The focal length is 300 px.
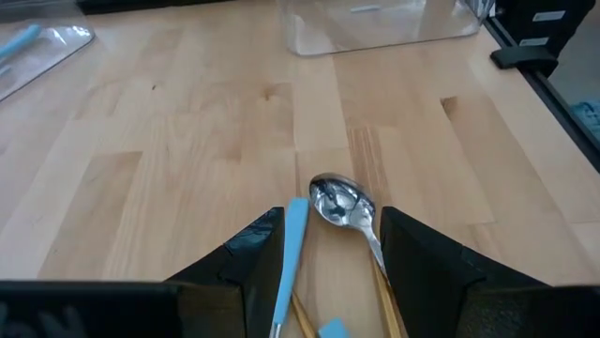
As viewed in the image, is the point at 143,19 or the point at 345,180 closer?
the point at 345,180

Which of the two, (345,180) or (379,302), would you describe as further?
(345,180)

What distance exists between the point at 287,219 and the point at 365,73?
0.190 metres

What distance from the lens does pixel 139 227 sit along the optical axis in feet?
0.757

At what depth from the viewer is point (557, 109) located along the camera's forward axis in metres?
0.270

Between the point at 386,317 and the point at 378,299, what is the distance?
1.2 centimetres

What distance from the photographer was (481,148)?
25.0 cm

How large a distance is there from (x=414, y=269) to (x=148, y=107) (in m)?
0.319

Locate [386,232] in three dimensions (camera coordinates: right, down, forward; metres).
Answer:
(0.028, 0.020, 0.099)

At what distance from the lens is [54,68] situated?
378 mm

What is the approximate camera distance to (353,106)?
0.961 ft

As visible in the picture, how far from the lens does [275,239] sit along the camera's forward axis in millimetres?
85

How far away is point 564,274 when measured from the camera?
186mm

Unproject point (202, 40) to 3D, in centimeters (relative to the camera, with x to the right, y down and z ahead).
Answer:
(-12.9, -16.8, 38.9)

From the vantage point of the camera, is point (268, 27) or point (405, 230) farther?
point (268, 27)

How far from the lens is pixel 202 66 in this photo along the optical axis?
0.356m

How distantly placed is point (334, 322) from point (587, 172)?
0.734 ft
